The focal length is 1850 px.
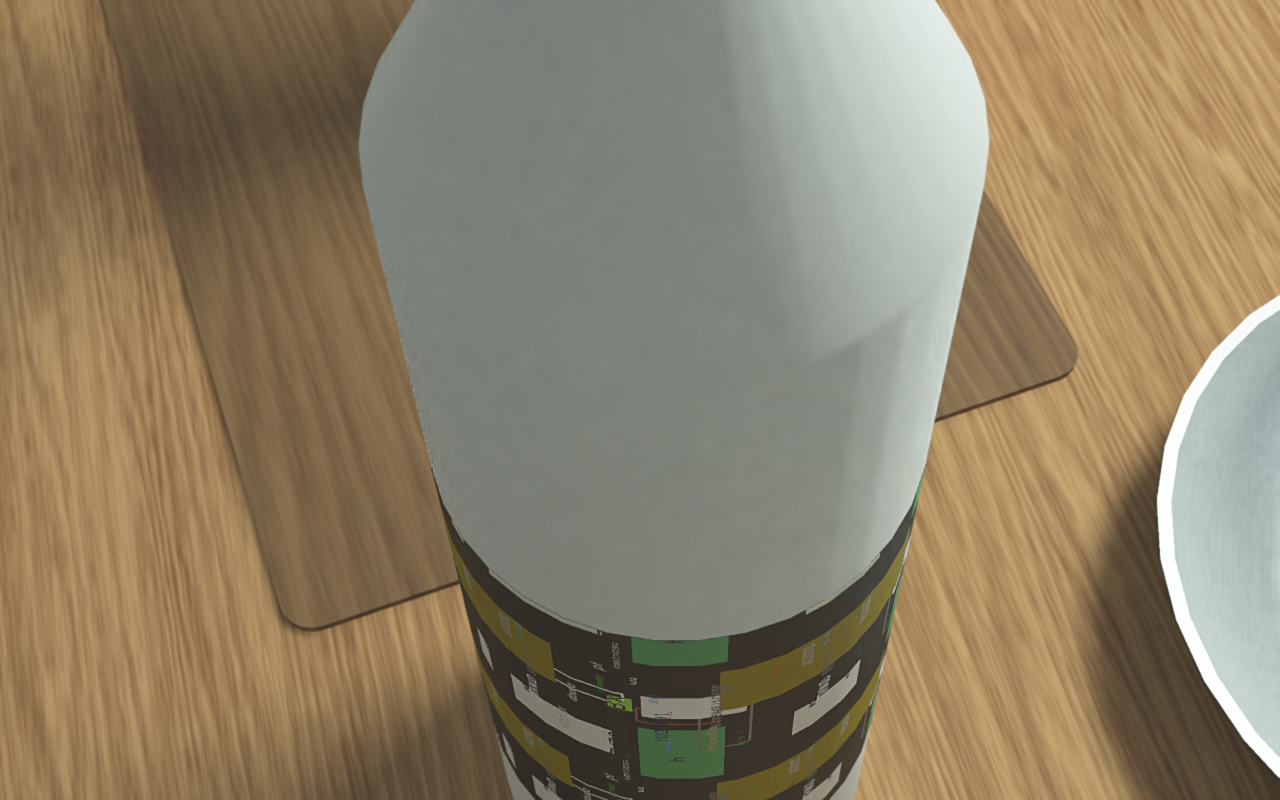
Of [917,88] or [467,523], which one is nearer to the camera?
[917,88]

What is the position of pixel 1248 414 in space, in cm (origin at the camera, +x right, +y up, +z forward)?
(15.7, -0.4, 47.7)

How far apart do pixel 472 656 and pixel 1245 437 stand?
8.10 inches

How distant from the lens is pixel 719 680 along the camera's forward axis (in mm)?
317

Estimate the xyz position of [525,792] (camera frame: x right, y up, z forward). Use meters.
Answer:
(-0.026, -0.088, 0.414)

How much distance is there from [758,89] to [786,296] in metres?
0.028

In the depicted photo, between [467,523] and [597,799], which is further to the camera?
[597,799]

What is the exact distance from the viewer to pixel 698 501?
10.32 inches

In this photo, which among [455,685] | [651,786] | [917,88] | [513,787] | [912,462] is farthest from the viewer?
[455,685]

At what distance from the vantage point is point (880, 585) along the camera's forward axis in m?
0.324

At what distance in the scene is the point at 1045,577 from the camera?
1.567 ft

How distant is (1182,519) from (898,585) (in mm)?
132

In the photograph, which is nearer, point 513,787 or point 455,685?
point 513,787

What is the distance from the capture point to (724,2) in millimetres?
212

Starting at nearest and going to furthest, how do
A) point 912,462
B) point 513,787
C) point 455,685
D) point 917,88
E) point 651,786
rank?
point 917,88
point 912,462
point 651,786
point 513,787
point 455,685

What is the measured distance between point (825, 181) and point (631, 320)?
3.0 cm

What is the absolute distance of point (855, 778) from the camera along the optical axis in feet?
1.399

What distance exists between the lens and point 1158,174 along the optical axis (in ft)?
1.791

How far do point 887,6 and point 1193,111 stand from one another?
358mm

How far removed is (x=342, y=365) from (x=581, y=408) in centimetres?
28.1

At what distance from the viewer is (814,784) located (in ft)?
1.266

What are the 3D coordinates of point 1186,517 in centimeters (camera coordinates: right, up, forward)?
(13.4, -2.9, 45.4)

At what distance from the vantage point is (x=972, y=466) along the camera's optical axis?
495mm
